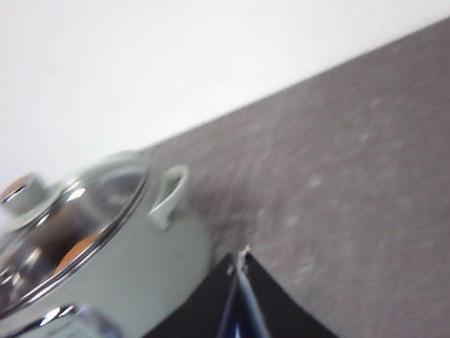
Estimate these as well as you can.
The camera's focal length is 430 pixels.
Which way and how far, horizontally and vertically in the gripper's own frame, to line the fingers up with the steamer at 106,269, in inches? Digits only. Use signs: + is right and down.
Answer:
(-4.4, 5.1)
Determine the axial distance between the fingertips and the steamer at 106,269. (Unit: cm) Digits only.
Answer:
19.7
